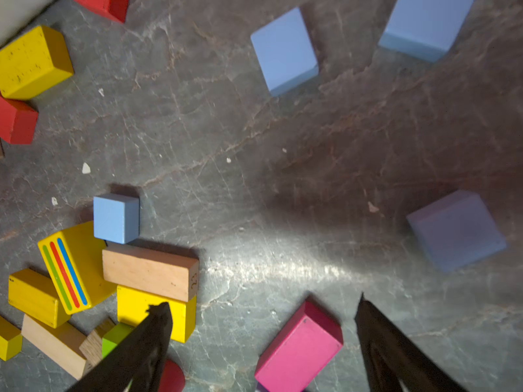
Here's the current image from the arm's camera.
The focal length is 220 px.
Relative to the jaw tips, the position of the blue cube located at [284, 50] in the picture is higher.
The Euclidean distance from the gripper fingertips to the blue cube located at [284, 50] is 124 millimeters.
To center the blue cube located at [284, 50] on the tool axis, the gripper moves 11 millimeters right and 98 millimeters up.
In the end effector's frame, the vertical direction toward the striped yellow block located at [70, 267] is down.
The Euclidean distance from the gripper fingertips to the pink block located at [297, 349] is 64 millimeters.
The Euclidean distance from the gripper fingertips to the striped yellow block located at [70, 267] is 153 millimeters.
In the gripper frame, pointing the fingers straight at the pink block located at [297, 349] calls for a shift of 22 millimeters right and 56 millimeters down.
